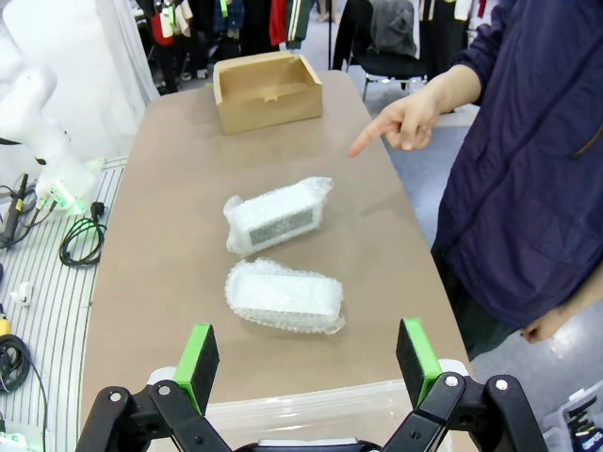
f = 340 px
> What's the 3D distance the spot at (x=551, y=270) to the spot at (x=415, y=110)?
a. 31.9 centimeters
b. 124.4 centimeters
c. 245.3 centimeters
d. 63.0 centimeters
a
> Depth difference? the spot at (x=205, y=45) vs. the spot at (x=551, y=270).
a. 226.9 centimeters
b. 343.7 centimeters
a
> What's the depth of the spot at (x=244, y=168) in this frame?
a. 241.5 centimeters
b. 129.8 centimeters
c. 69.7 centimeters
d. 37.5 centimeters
c
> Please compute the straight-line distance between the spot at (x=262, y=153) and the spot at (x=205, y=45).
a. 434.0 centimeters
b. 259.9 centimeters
b
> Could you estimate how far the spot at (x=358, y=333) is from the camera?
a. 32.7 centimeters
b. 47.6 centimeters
b
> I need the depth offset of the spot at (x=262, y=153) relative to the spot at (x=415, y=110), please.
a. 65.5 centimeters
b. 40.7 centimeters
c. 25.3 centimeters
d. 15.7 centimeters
c
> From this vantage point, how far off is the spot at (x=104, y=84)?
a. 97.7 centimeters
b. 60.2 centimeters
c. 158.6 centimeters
c
